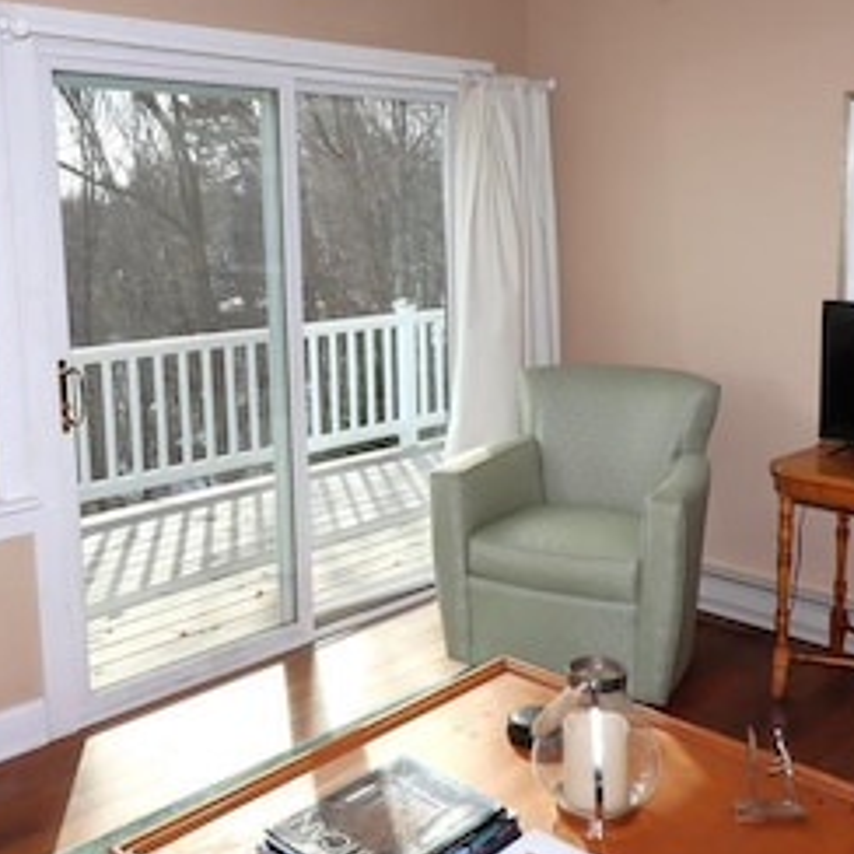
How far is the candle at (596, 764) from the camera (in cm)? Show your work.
Edge pixels: (597, 706), (595, 822)
Physical span ≈ 18.4 cm
Span in the image = √((597 - 595)² + (822 - 706)²) = 116 px
Focal length ≈ 1070 px
Depth = focal length × physical span / span in the image = 1070 × 18.4 / 116 = 169.7 cm
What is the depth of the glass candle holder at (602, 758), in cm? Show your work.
Edge pixels: (593, 655), (593, 837)
Physical span ≈ 29.1 cm
Span in the image = 837 - 655 = 182 px
Depth = focal length × physical span / span in the image = 1070 × 29.1 / 182 = 171.1 cm
